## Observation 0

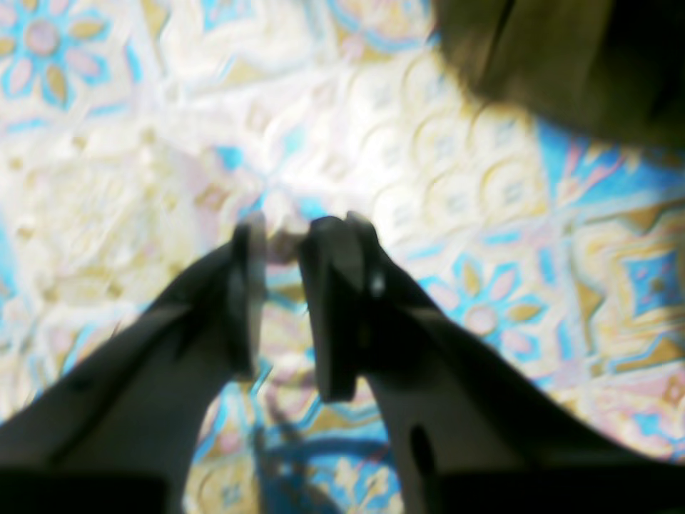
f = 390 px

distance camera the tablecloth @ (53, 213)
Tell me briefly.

Roughly 18.8 cm.

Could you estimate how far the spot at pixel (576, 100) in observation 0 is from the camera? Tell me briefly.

Depth: 21.2 cm.

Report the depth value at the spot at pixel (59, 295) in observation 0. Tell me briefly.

19.2 cm, roughly.

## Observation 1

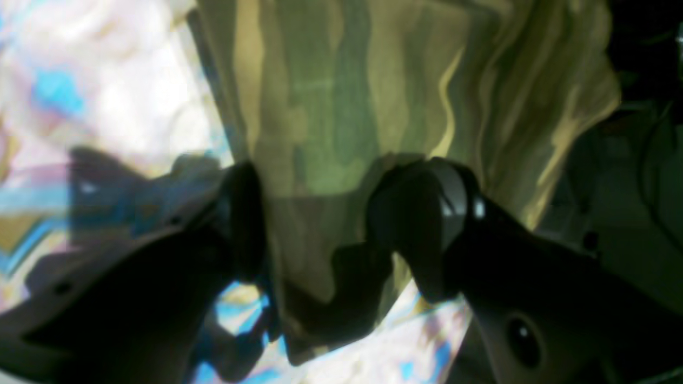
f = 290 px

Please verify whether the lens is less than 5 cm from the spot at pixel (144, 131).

no

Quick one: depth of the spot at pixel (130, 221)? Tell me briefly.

Approximately 10.1 cm.

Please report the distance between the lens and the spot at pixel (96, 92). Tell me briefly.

Close to 9.9 cm.

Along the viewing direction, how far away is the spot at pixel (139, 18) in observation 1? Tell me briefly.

About 10.4 cm.

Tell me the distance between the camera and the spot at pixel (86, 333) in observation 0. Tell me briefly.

About 19.6 cm from the camera.

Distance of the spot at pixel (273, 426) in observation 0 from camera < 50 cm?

yes

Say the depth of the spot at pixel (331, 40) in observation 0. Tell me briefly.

Around 19.5 cm.

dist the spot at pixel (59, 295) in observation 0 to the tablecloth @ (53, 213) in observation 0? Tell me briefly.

4.3 cm

